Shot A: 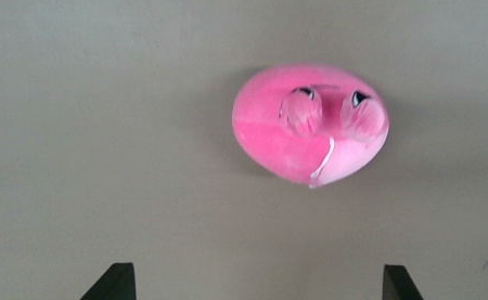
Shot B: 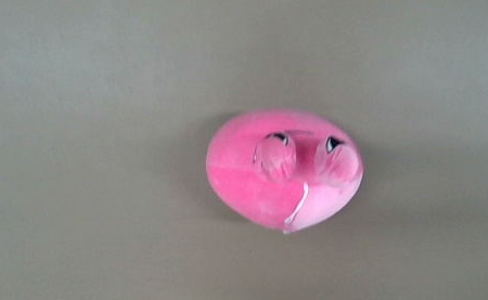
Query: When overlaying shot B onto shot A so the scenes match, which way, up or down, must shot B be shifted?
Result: up
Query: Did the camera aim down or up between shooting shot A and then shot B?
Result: up
